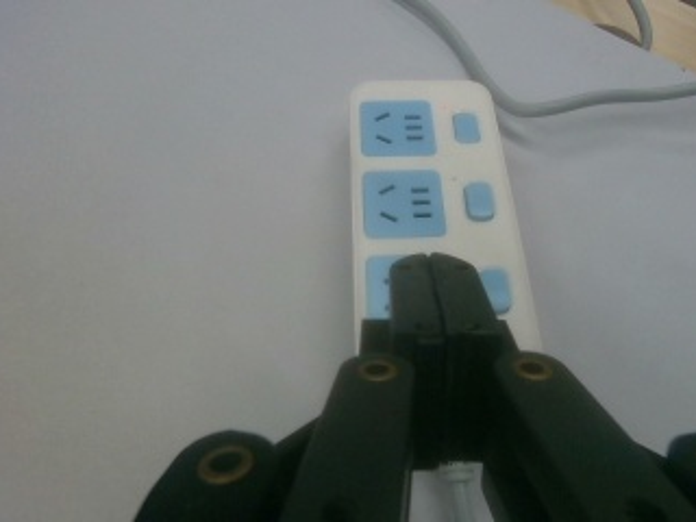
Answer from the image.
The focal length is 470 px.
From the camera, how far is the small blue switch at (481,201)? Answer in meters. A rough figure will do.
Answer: Roughly 0.20 m from the viewpoint.
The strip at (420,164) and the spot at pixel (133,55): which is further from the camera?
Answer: The spot at pixel (133,55), it's more distant.
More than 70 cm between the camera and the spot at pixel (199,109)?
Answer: No.
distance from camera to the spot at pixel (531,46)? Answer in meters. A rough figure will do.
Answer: 0.29 m.
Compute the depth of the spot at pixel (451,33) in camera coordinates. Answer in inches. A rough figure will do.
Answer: 11 in from the camera.
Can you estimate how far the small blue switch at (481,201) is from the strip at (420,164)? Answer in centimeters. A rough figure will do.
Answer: Approximately 3 cm.
